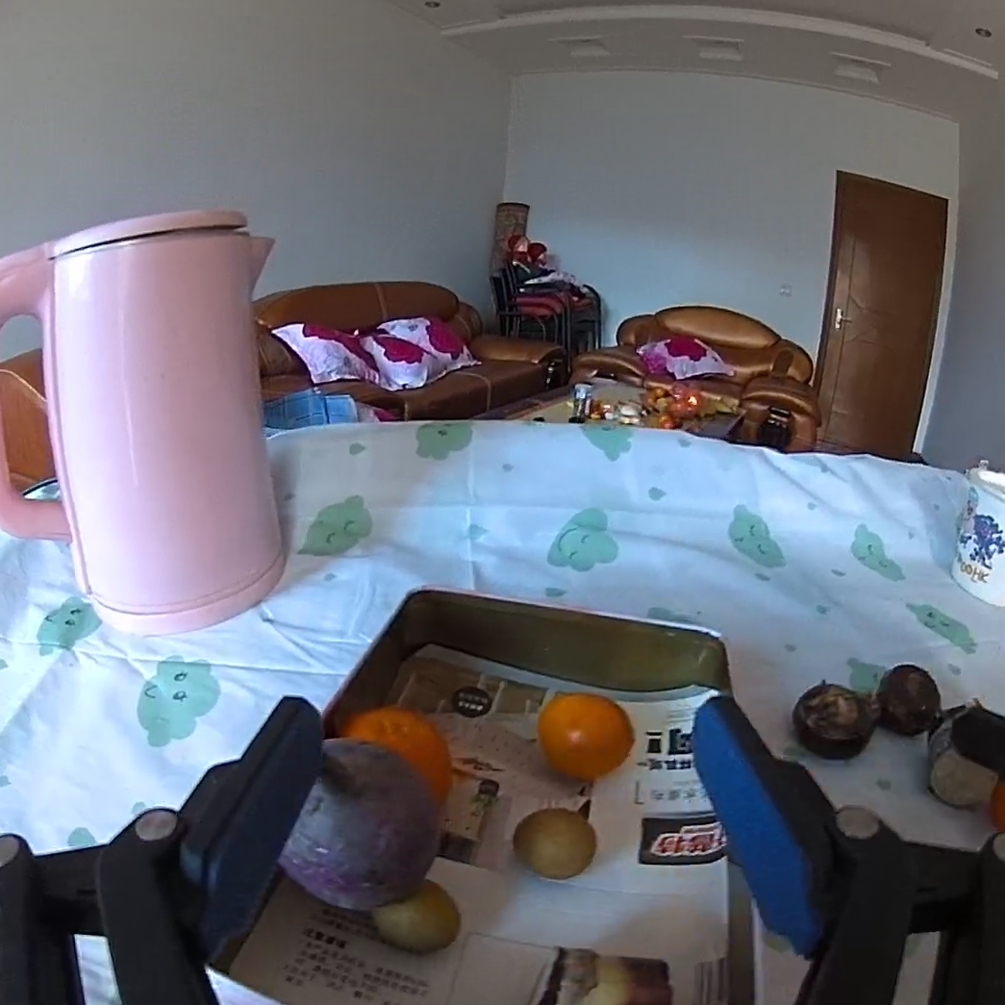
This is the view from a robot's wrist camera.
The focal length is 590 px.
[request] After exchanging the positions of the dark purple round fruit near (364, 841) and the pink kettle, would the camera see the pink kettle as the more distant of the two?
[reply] no
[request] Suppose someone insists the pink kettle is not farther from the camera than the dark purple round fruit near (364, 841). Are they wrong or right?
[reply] wrong
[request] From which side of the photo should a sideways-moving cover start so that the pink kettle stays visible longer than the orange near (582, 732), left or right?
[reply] right
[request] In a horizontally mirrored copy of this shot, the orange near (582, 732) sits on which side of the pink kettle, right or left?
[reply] left
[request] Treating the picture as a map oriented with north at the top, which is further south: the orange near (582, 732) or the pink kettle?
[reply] the orange
